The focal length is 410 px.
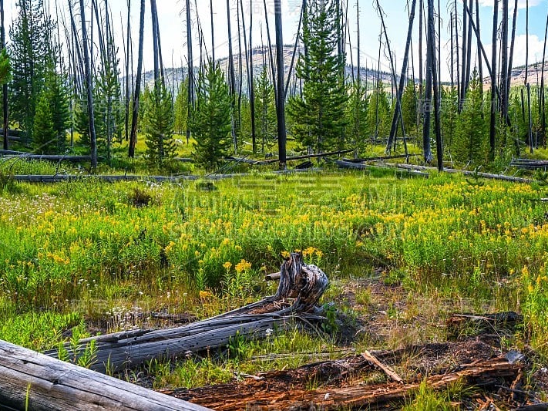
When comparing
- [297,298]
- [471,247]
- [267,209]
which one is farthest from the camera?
[267,209]

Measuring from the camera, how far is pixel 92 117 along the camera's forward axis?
16055mm

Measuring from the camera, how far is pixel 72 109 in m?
31.1

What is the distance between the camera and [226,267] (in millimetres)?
4998

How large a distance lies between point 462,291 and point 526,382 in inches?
82.6

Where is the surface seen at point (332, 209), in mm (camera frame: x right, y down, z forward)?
(1233, 81, 8673)

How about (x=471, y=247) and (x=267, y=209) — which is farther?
(x=267, y=209)

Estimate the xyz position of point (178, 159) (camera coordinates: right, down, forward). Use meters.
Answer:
(-5.28, -2.56, 23.11)

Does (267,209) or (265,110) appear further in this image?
(265,110)

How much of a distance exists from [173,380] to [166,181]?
1060 centimetres

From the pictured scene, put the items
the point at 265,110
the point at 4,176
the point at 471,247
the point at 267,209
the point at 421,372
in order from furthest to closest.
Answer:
the point at 265,110 > the point at 4,176 > the point at 267,209 > the point at 471,247 > the point at 421,372

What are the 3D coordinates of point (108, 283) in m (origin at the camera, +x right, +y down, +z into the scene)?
(-2.02, 0.95, 5.12)

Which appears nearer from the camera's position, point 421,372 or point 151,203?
point 421,372

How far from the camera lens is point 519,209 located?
8.02 metres

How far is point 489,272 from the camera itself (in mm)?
5355

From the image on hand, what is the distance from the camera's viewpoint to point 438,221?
7.03 metres

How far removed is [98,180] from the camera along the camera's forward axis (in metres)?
12.6

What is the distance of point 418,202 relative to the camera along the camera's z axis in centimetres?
949

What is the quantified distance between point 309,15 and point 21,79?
802 inches

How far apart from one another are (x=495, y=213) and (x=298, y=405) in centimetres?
689

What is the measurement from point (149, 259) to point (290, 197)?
209 inches

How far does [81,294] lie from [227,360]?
7.82ft

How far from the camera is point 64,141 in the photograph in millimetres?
24927
